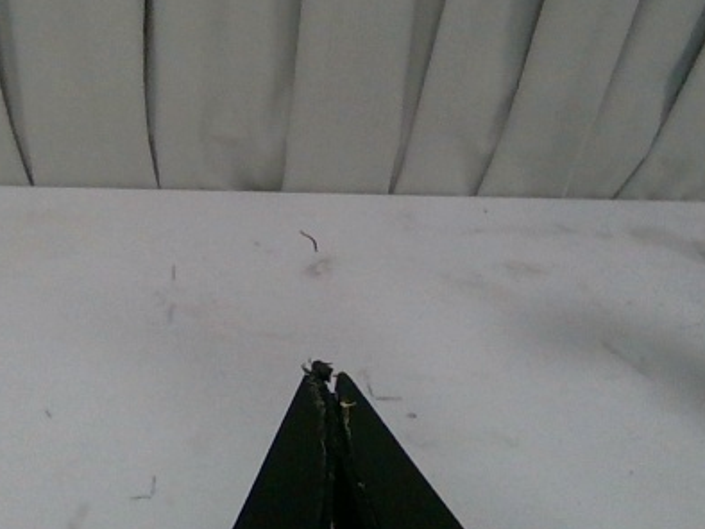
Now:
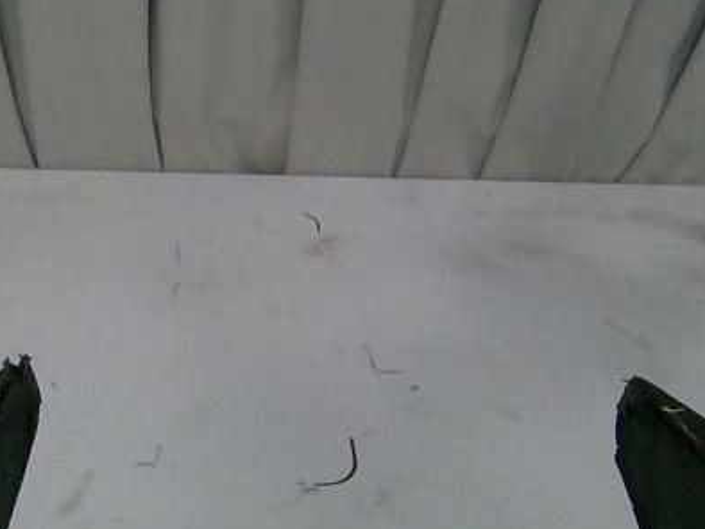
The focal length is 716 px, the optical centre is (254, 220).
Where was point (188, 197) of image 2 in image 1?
[184, 215]
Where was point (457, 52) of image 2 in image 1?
[454, 70]
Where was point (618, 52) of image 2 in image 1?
[616, 70]
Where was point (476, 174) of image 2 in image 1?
[474, 190]
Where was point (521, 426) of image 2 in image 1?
[519, 455]
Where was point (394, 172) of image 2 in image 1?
[391, 189]
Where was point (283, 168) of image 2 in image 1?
[280, 185]
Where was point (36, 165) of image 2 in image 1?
[31, 182]
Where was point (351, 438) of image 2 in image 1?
hidden
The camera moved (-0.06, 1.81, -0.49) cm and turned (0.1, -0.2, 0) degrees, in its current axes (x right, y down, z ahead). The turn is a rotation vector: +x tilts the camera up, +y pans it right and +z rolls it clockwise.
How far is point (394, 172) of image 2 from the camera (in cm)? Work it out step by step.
Same point in image 1: (391, 189)
Lens distortion: small
Without the rotation = (391, 189) rotated by (-0.1, 0.2, 0) degrees = (394, 190)
Disparity in y = 190 - 172 = 18 px
Pixels from centre = 190 - 220 = -30 px
Depth = (focal length * move down - pixels from centre * move ahead) / disparity = (716 * 1.81 - (-30) * (-0.49)) / 18 = (1295.96 - 14.7) / 18 = 1281.26 / 18 = 71.2 cm
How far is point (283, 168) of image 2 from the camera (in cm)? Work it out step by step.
Same point in image 1: (280, 185)
Lens distortion: small
Without the rotation = (280, 185) rotated by (-0.1, 0.2, 0) degrees = (283, 186)
Disparity in y = 186 - 168 = 18 px
Pixels from centre = 186 - 220 = -34 px
Depth = (focal length * move down - pixels from centre * move ahead) / disparity = (716 * 1.81 - (-34) * (-0.49)) / 18 = (1295.96 - 16.66) / 18 = 1279.3 / 18 = 71.1 cm
